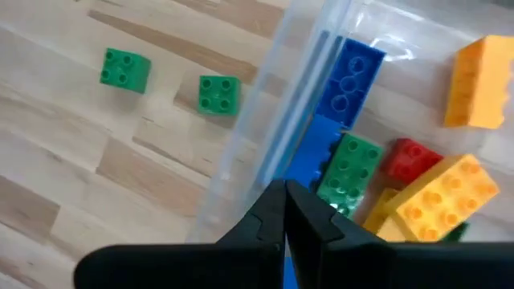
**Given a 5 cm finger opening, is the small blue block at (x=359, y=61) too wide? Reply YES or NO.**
NO

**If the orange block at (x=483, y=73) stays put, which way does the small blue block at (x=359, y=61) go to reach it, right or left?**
right

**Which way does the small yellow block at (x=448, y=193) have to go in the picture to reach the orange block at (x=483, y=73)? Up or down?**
up

